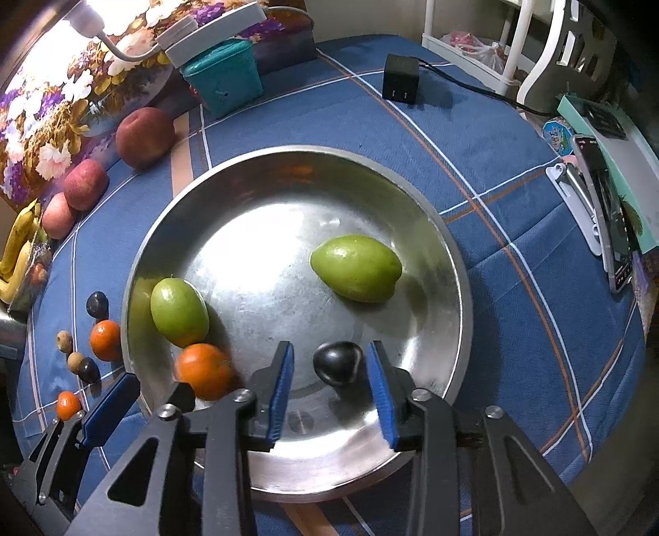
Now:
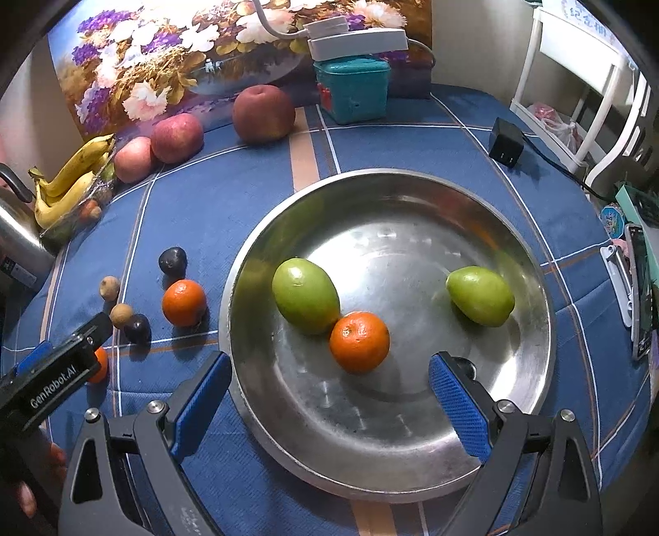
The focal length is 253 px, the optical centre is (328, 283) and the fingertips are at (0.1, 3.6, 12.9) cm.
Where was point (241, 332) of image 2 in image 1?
[142, 356]
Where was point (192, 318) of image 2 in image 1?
[115, 352]
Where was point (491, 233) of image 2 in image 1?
[372, 187]
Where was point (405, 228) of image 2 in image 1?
[277, 209]
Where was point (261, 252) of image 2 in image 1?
[146, 279]
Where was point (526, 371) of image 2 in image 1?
[438, 343]
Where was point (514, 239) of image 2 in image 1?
[397, 189]
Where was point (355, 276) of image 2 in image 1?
[230, 277]
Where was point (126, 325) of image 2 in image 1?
[79, 370]
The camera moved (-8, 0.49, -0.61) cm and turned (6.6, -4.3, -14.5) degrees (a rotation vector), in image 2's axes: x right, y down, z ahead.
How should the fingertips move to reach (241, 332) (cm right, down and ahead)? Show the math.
Match in image 1: (142, 356)
Lens distortion: too large to triangulate
Depth by eye ≈ 15.4 cm
Right of the camera ≈ -5.6 cm
Down from the camera ≈ 3.2 cm
From the fingertips = (right, down, depth) - fingertips = (-5.6, 3.2, 15.4) - (0.1, 3.6, 12.9) = (-5.7, -0.4, 2.5) cm
Between the fingers? no
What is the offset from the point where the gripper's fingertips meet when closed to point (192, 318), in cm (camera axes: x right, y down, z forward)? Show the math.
Match in image 1: (115, 352)
Lens distortion: too large to triangulate
Depth by eye ≈ 16.6 cm
Right of the camera ≈ -10.1 cm
Down from the camera ≈ 2.6 cm
From the fingertips = (right, down, depth) - fingertips = (-10.1, 2.6, 16.6) - (0.1, 3.6, 12.9) = (-10.2, -1.0, 3.7) cm
Between the fingers? no
